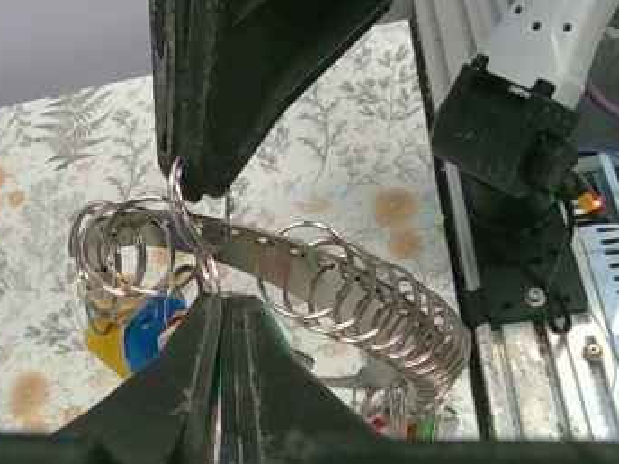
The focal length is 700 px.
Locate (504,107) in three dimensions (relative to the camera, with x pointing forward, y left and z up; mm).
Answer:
(463, -124, 81)

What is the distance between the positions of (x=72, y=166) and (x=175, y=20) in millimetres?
637

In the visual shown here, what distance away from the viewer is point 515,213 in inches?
21.27

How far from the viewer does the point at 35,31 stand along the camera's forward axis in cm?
79.3

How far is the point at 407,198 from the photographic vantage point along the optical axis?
0.62 meters

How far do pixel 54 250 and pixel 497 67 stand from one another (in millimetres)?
446

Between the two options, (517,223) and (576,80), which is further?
(517,223)

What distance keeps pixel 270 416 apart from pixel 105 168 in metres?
0.68

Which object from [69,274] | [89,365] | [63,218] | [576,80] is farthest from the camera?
[63,218]

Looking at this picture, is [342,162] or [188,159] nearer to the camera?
[188,159]

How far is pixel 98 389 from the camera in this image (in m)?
0.58

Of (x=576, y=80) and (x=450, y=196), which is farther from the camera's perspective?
(x=450, y=196)

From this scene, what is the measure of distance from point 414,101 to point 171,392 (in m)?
0.62

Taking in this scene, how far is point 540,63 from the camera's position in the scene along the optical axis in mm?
452

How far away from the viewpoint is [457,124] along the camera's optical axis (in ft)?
1.58

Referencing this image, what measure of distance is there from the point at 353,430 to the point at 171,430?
0.02 m

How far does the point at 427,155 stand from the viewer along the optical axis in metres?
0.64

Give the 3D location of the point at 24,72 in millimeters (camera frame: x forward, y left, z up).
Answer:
(843, 358, 200)

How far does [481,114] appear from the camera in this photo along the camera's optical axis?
47.1 cm

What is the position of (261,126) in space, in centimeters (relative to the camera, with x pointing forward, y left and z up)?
(15.3, 1.1, 2.3)

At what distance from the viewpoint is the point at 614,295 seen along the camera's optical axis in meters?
0.53

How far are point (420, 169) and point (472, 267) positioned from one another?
0.366 feet

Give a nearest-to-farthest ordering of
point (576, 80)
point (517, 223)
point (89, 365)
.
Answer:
point (576, 80), point (517, 223), point (89, 365)
